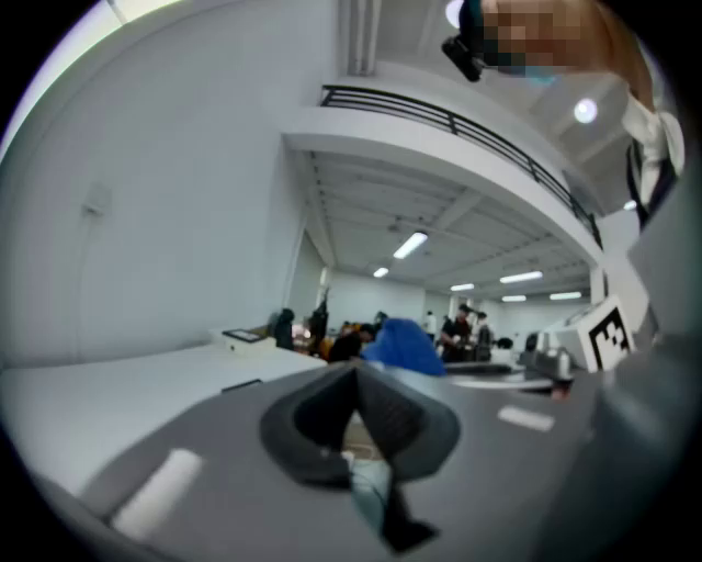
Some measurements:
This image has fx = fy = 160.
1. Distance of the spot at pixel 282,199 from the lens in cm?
about 149 cm
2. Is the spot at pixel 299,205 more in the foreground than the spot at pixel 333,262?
yes
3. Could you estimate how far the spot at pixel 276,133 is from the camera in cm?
about 103 cm
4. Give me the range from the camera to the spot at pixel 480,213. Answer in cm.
about 189 cm
